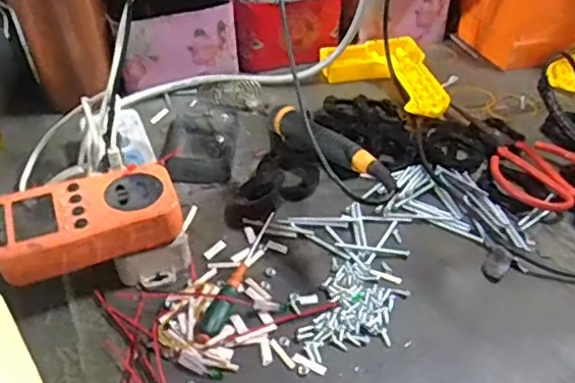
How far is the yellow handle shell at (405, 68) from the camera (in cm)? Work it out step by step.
Edge pixels: (319, 50), (451, 99)
Actual span ≈ 15.9 cm
Span in the image = sqrt((451 - 319)^2 + (99 - 50)^2) = 141 px
Focal length ≈ 600 px
Depth = focal length * actual span / span in the image = 600 * 15.9 / 141 = 67.7 cm
